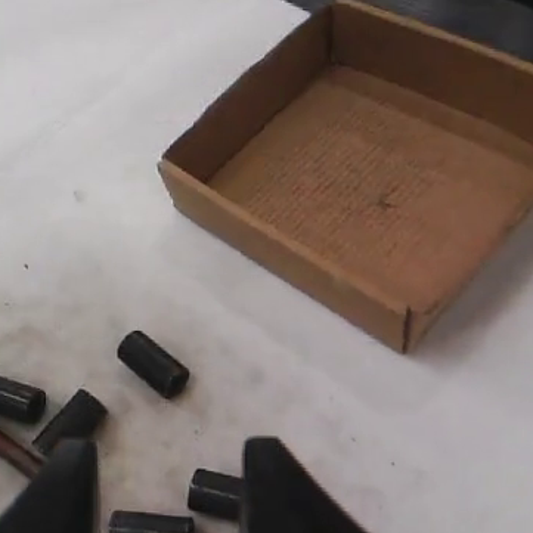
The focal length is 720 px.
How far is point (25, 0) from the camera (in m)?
0.542
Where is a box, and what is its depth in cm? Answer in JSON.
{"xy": [393, 174], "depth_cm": 38.6}
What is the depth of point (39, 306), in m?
0.387
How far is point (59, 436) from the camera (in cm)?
32.8
